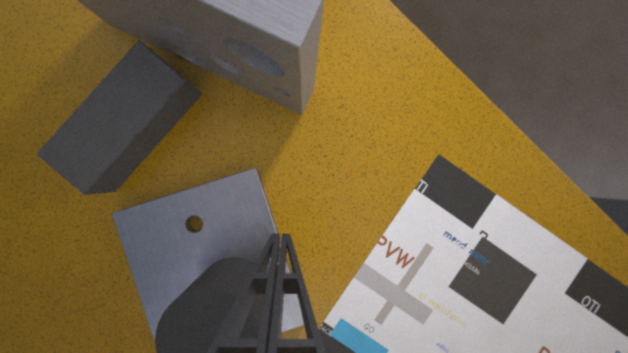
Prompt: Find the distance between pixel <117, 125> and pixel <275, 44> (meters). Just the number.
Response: 0.127

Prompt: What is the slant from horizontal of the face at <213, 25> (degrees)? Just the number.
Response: 90

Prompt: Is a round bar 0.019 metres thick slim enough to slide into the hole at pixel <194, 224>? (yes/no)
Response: no

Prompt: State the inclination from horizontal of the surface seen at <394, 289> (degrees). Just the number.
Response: 0

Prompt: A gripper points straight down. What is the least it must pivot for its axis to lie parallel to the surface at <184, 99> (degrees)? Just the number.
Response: 0

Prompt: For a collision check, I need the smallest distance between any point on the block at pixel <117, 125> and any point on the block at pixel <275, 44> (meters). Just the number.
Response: 0.006

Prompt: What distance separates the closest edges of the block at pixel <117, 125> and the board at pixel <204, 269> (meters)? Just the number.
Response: 0.014

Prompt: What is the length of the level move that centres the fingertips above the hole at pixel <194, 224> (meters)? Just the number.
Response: 0.066

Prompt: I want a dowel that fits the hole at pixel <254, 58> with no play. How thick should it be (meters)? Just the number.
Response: 0.030

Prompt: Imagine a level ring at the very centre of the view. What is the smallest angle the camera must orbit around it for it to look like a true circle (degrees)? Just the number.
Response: 2

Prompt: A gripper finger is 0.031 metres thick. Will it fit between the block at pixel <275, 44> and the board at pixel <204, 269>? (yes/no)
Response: yes

